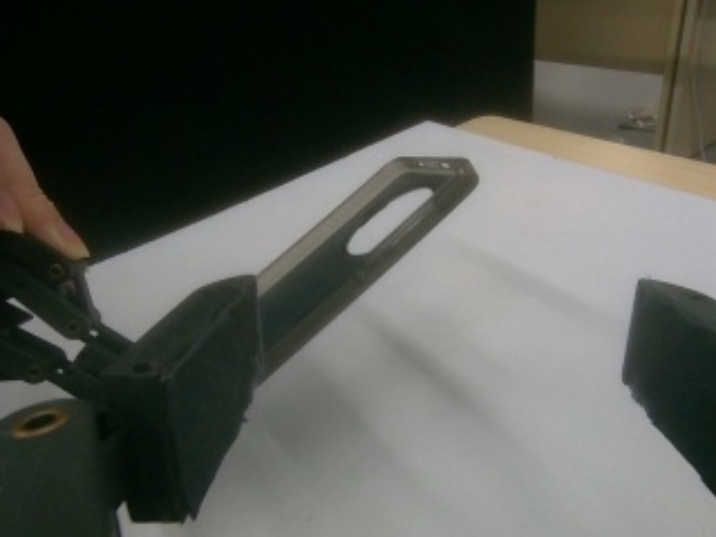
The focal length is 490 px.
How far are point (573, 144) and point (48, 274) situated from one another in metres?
0.49

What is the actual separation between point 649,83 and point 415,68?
1.54 meters

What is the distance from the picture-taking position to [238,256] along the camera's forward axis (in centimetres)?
42.3

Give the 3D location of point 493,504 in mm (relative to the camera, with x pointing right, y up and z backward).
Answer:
(58, -101, -204)

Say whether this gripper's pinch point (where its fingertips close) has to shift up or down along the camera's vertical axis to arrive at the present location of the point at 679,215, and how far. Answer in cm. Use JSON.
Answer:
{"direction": "up", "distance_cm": 4.6}

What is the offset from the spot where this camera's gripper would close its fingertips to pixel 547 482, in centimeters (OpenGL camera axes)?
(6.4, -8.7, -9.4)

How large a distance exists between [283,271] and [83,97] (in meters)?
0.69

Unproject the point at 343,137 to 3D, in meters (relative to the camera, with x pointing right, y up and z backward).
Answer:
(-0.033, 0.324, -1.211)

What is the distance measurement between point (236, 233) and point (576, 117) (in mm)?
2053

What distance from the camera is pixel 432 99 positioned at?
4.619 feet

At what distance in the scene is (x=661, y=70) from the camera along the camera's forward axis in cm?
150.2

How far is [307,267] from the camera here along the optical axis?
239mm

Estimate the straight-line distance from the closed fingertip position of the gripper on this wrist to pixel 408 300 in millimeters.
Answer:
218

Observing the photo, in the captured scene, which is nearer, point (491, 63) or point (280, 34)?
point (280, 34)

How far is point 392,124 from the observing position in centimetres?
133.3

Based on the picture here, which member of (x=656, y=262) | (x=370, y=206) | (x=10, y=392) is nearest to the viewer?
(x=370, y=206)

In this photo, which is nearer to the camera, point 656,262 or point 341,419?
point 341,419

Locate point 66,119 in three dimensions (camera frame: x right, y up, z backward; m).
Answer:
(-0.429, 0.220, -0.752)

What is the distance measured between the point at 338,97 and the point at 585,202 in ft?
2.92

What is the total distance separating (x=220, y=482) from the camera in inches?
9.69

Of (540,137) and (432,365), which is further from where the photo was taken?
(540,137)

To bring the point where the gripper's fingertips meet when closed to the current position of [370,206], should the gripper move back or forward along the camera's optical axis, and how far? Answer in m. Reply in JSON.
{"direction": "forward", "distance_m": 0.145}

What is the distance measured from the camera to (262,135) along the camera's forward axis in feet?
3.41

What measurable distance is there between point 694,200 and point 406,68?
1.07 m

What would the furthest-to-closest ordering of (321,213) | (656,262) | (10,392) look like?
(321,213) > (10,392) > (656,262)

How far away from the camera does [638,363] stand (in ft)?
0.30

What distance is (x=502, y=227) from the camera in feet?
1.24
